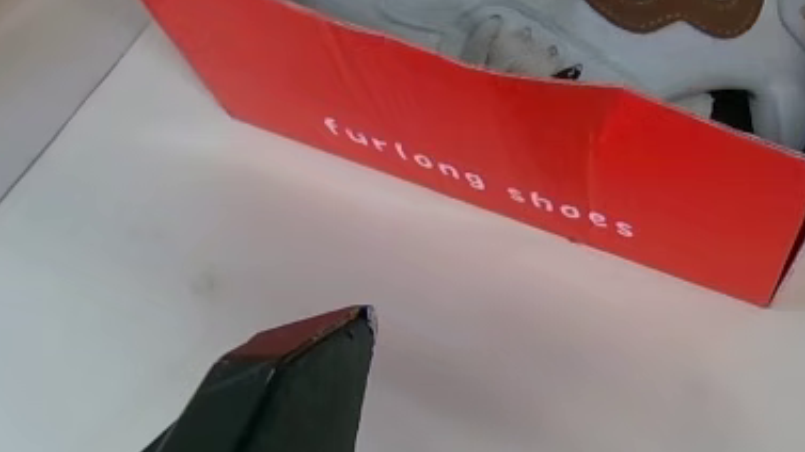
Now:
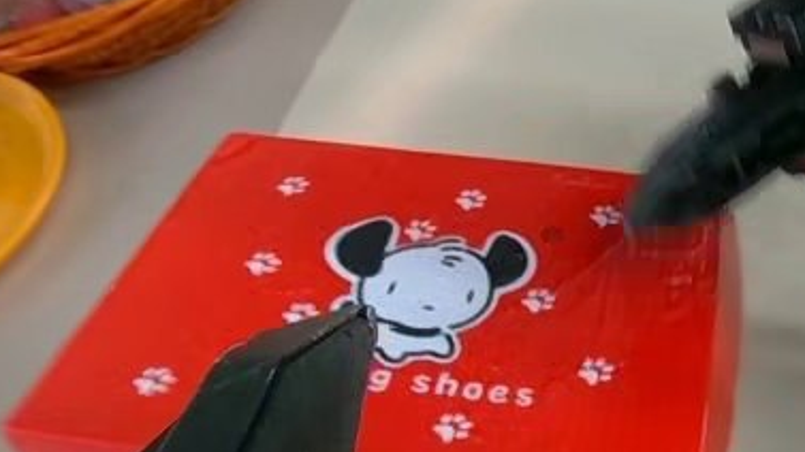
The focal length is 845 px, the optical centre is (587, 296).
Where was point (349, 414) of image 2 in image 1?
on the gripper
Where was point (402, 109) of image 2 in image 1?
out of view
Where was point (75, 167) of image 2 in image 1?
out of view
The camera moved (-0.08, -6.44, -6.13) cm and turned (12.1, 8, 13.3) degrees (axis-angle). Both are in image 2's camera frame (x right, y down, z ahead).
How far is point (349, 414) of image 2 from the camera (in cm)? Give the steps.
Match in image 1: it moves with the camera, so can't triangulate
Depth by eye ≈ 9.4 cm
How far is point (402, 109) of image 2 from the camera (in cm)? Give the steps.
Match in image 1: out of view, so can't triangulate
Depth by eye ≈ 42.6 cm
